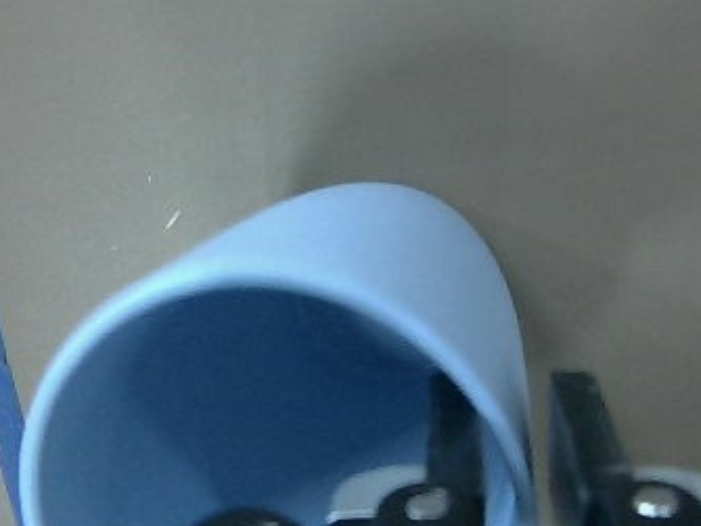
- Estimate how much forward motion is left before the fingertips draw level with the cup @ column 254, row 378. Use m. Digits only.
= 0.060
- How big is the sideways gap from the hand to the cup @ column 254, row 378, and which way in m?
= left: 0.056
